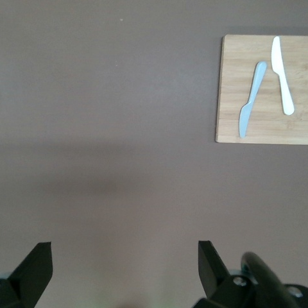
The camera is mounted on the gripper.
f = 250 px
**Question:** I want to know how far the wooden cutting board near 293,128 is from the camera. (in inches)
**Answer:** about 23.4 inches

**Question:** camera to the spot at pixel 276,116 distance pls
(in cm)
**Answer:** about 58.9 centimeters

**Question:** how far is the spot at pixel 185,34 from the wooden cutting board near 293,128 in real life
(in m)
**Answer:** about 0.333 meters

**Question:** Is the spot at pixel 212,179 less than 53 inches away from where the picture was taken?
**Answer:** yes

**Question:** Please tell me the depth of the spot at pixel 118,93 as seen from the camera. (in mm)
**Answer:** about 578 millimeters

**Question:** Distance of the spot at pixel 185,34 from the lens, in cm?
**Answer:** about 56.0 centimeters

